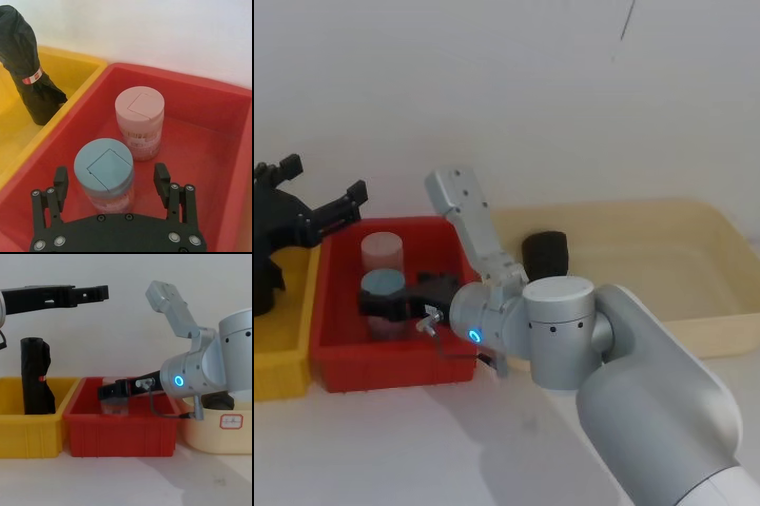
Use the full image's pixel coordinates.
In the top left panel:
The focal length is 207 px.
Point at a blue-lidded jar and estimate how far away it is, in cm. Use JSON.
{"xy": [103, 168], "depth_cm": 16.6}
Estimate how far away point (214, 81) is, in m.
0.231
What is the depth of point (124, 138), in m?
0.231
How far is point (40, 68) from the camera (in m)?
0.262
